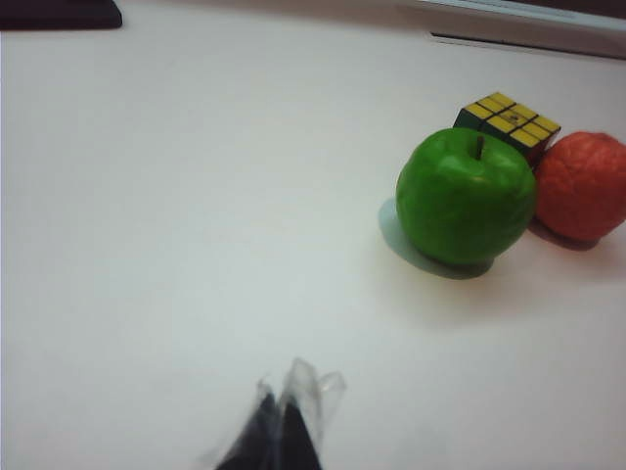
[request] How far back from point (470,309) is point (345,179) along the optical axis in centimetres? Roughly is fine. Number only.
[reply] 6
[request] Please compute the straight-line distance between point (272,45) and point (231,274). (Unit: centimetres) Roughly is fine. Number only.
[reply] 31
[request] Between point (4,224) and point (175,17), what's the distance in centimetres? Roughly is fine. Number only.
[reply] 31
[request] Let me know the depth of point (272,45). (Unit: centimetres) Roughly is fine. Number only.
[reply] 46
[request] Is it point (4,224) or point (175,17) that's closer to the camera?
[reply] point (4,224)
[request] How far back from the lens is point (231,274) in centimetres? Roughly is fine. Number only.
[reply] 24
[request] Distance of point (329,282) from the lens in centimetres? Roughly is fine. Number only.
[reply] 25
